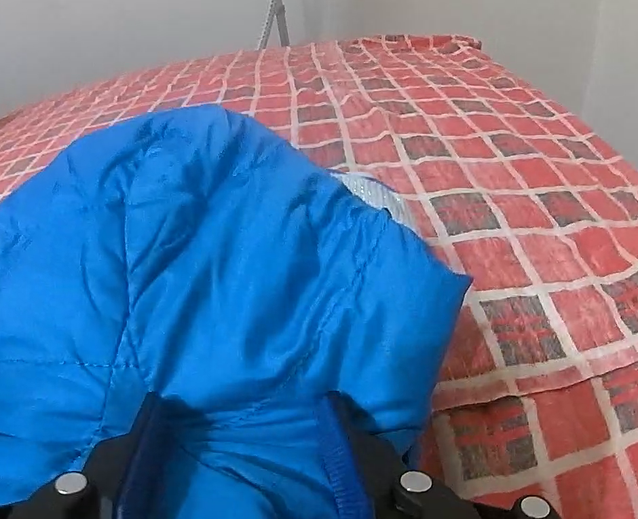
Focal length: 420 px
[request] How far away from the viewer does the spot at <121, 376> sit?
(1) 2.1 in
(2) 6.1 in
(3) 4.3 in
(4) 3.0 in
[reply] 3
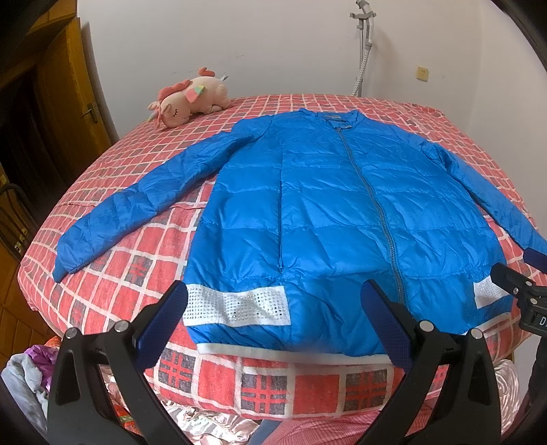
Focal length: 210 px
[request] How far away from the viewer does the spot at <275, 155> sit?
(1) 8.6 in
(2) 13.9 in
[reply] 2
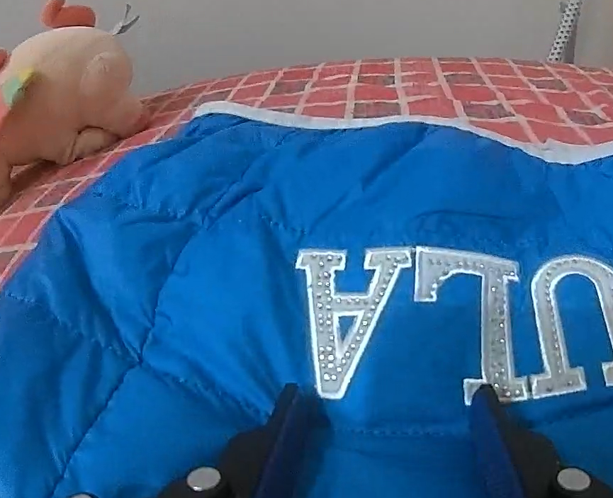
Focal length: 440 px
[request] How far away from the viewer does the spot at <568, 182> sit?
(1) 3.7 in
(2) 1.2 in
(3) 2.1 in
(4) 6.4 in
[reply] 4
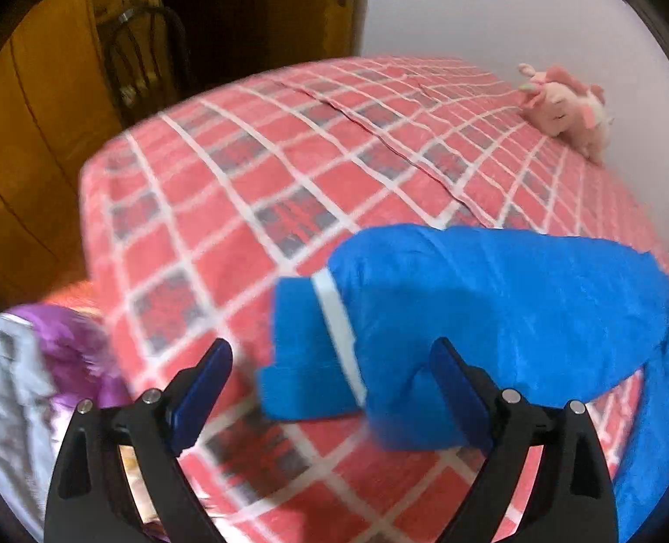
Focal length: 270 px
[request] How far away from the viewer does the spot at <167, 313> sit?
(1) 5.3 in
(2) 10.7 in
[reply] 1
